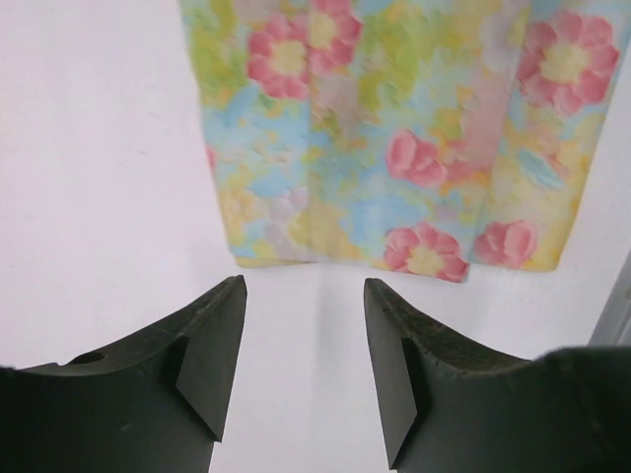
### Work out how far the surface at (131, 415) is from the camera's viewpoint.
~60 millimeters.

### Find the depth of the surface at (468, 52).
~201 millimeters.

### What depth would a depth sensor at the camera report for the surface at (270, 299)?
~296 millimeters.

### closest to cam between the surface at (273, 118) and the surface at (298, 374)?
The surface at (273, 118).

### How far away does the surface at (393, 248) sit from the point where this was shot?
~258 millimeters.

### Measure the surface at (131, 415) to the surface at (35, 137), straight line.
~312 millimeters.

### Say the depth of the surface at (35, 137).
~290 millimeters.

